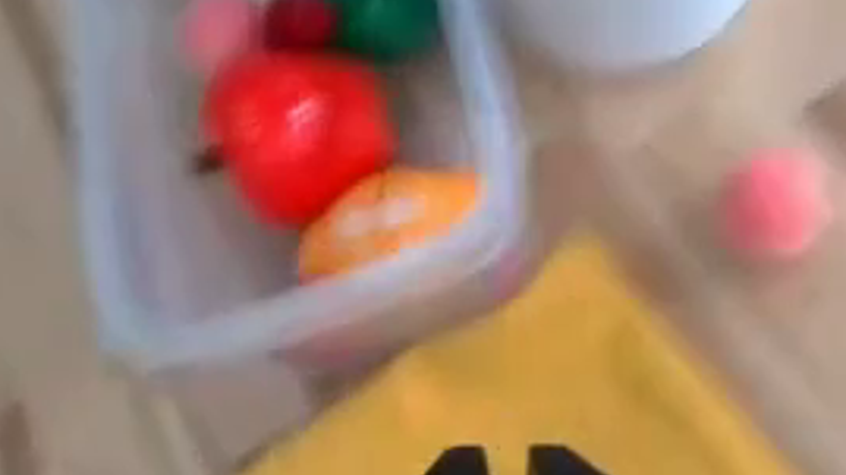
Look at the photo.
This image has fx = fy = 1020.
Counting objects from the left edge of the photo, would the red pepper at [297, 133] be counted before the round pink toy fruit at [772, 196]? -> yes
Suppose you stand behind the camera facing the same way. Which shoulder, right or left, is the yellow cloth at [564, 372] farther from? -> left
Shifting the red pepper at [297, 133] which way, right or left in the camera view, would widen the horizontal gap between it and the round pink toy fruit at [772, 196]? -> left
